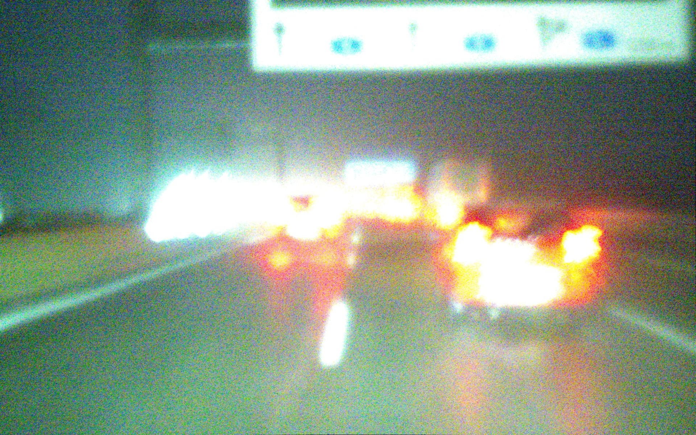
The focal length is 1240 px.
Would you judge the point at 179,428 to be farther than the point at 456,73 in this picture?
No

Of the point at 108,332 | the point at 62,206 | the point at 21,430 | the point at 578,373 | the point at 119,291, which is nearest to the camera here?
the point at 21,430

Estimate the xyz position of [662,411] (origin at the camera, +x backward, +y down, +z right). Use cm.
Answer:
(-902, 144, 230)

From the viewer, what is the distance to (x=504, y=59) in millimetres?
36337

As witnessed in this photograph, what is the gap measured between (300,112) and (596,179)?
895 centimetres

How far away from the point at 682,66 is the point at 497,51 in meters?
5.39

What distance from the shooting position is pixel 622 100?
3647 centimetres

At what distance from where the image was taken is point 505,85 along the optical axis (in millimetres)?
36397

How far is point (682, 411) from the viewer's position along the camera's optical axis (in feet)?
30.3

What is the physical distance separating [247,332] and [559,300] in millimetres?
3524

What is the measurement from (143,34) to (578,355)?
26732 millimetres

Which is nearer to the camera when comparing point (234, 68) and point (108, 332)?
point (108, 332)

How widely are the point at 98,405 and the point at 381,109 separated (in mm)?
28151

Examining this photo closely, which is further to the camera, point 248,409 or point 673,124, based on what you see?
point 673,124

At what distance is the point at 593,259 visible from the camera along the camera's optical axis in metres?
12.8

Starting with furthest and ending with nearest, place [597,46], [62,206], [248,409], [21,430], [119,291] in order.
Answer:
[597,46], [62,206], [119,291], [248,409], [21,430]

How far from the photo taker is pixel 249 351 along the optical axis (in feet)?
40.4

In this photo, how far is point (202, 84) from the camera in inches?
1438

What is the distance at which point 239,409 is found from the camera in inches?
350

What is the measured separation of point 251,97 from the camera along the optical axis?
36.6m

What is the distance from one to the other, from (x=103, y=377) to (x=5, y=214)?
12.0 meters

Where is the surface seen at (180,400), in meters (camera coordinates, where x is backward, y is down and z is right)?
(-9.30, 1.39, -1.23)

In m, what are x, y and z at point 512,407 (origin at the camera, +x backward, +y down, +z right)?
(-9.01, 1.40, 1.21)
